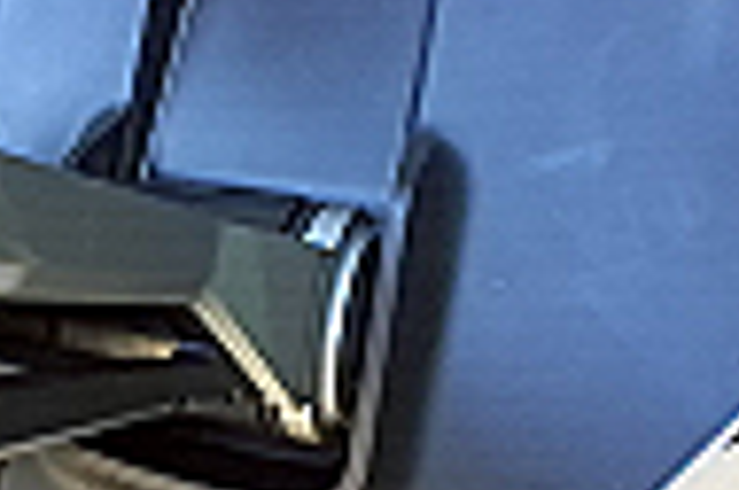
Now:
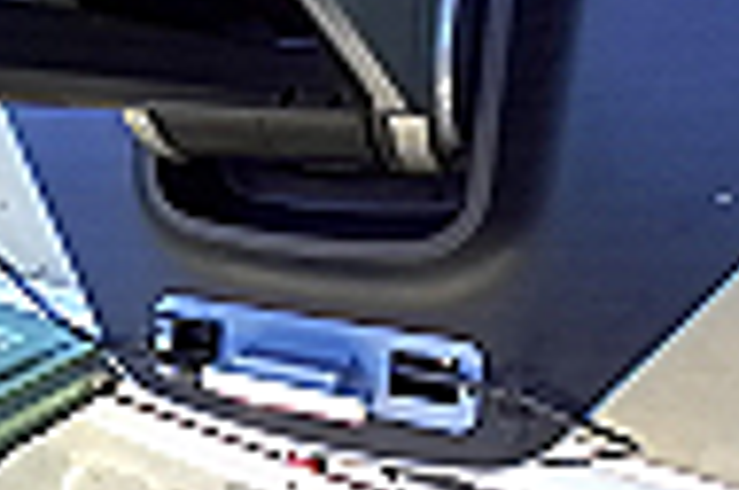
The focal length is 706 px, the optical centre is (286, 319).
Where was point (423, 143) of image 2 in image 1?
[307, 426]
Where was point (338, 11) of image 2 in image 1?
[237, 331]
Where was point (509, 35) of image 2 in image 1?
[392, 333]
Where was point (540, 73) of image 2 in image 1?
[417, 369]
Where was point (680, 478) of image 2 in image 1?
out of view
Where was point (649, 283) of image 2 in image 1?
out of view
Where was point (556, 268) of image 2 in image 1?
out of view
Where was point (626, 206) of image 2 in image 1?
out of view
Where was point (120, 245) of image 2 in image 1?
hidden
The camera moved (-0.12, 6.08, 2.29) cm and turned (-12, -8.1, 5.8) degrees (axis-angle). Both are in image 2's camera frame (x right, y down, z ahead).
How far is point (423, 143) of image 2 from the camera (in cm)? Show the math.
In image 1: (307, 426)
Lens distortion: small
Corrected for the turn = (307, 426) rotated by (12, 8.1, -5.8) degrees = (411, 270)
Parallax in y = 270 − 143 = 127 px
Pixels from centre = 270 − 319 = -49 px
Depth = (focal length × move down − pixels from centre × move ahead) / parallax = (706 × 6.08 − (-49) × 2.29) / 127 = (4292.48 − (-112.21)) / 127 = 4404.69 / 127 = 34.7 cm
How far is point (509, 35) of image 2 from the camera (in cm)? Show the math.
In image 1: (392, 333)
Lens distortion: small
Corrected for the turn = (392, 333) rotated by (12, 8.1, -5.8) degrees = (494, 165)
Parallax in y = 165 − 35 = 130 px
Pixels from centre = 165 − 319 = -154 px
Depth = (focal length × move down − pixels from centre × move ahead) / parallax = (706 × 6.08 − (-154) × 2.29) / 130 = (4292.48 − (-352.66)) / 130 = 4645.14 / 130 = 35.7 cm
